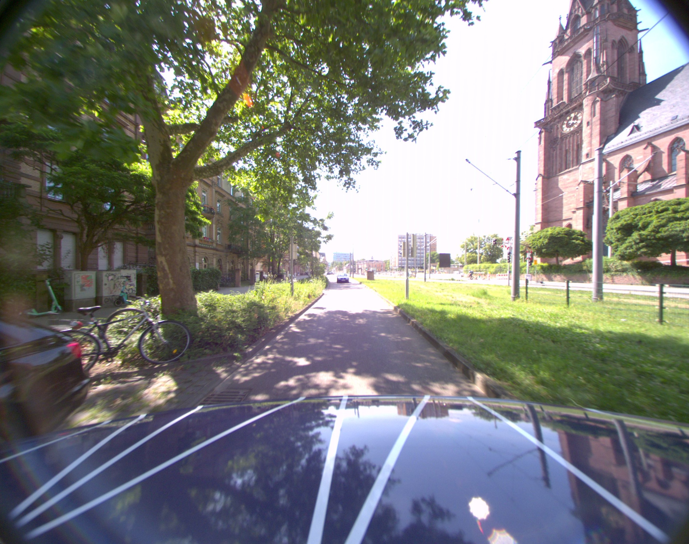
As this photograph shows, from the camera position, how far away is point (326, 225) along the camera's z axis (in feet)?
116

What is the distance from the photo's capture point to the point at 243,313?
19.2ft

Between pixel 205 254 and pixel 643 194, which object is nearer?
pixel 205 254

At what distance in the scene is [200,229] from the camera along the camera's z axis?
41.9 feet

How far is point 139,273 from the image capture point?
1306 cm

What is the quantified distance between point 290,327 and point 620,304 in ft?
52.0

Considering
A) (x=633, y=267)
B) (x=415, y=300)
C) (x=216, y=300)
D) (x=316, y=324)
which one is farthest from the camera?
(x=633, y=267)

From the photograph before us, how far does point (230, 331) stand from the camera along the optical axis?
4609 mm

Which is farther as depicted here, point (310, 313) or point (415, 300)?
point (415, 300)

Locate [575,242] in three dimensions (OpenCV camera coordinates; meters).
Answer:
(29.30, -4.14, 30.82)

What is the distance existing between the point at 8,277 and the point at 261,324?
760 cm

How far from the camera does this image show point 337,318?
861cm

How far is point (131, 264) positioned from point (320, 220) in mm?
24213

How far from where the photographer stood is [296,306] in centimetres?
1092

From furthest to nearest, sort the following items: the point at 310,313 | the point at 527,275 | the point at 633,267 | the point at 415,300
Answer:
the point at 527,275 → the point at 633,267 → the point at 415,300 → the point at 310,313

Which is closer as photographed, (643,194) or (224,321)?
(224,321)

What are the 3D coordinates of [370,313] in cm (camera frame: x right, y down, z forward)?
(98, 152, 948)

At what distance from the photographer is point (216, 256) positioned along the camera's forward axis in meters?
29.9

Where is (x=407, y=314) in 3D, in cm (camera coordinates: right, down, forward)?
(210, 134, 826)

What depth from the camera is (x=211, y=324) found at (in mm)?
5192

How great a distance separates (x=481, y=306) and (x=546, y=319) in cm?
316

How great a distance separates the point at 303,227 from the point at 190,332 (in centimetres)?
3335

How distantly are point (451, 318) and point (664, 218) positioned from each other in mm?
28757
